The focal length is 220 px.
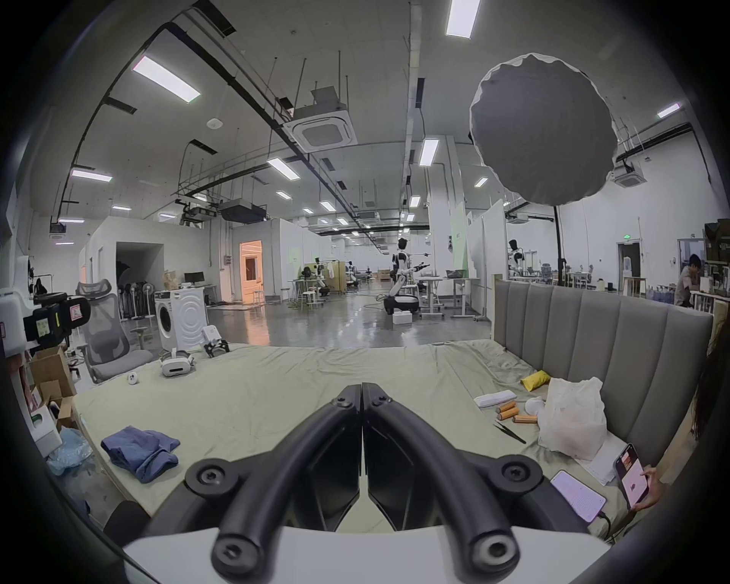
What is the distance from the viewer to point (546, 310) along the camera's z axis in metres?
0.631

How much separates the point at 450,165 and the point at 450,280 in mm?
3642

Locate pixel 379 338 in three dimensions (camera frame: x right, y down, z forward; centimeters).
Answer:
(19.7, 64.4, 300.6)

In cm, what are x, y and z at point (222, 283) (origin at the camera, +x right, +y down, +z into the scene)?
(-508.7, -32.7, 665.4)

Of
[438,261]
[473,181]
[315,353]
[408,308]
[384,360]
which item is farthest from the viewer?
[473,181]

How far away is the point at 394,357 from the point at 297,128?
3.599 metres

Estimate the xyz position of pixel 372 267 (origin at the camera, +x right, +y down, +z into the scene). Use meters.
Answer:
(0.234, -0.877, 7.504)

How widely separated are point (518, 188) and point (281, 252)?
7.042m

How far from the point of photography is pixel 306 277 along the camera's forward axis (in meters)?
6.574

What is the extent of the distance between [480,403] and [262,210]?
8.112 m

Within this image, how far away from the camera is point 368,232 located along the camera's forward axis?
7.559 meters

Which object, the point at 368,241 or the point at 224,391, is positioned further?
the point at 368,241

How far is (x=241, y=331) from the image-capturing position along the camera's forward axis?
3.552 meters

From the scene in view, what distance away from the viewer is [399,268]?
4294mm

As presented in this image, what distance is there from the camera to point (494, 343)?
3.412 ft

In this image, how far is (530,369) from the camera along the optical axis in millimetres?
683

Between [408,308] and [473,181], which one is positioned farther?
[473,181]

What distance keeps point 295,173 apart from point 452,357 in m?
5.220

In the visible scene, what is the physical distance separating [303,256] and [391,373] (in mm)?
7424

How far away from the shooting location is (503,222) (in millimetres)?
2279

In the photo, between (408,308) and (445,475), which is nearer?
(445,475)

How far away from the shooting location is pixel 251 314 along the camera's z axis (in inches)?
205.62

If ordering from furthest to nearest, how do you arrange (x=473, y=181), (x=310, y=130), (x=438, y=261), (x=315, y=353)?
(x=473, y=181) → (x=438, y=261) → (x=310, y=130) → (x=315, y=353)
